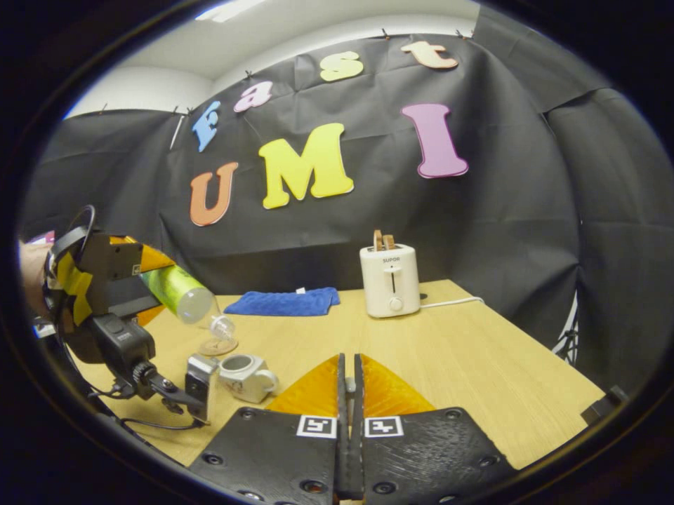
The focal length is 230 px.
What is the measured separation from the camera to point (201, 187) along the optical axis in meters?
1.034

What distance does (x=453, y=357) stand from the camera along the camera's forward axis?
10.98 inches

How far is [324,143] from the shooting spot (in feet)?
2.536

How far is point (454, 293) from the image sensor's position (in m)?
0.594

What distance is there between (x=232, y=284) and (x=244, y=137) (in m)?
0.794

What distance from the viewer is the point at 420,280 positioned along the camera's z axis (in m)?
0.748

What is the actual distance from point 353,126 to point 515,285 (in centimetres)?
83.5

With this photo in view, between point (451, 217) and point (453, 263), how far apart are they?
0.565ft

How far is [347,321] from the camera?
517 mm

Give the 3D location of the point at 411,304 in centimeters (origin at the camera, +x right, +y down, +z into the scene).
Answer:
(16.5, 12.9, 48.3)

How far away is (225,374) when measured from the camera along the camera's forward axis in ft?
0.694

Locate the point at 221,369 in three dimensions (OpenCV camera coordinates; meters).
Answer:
(-0.142, 0.154, 0.218)

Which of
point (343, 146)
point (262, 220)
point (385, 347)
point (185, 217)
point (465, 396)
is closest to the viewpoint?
point (465, 396)

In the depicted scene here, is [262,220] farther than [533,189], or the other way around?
[262,220]

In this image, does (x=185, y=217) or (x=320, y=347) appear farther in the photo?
(x=185, y=217)

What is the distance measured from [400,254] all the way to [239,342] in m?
0.413

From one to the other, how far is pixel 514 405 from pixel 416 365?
0.550ft

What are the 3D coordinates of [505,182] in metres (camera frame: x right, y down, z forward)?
(0.525, -0.271, 0.561)

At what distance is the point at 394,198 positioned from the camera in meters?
0.703

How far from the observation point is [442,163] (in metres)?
0.616

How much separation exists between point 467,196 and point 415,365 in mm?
595

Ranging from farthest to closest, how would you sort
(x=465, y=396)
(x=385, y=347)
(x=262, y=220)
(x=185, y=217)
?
(x=185, y=217), (x=262, y=220), (x=385, y=347), (x=465, y=396)

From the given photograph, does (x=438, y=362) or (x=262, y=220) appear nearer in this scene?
(x=438, y=362)
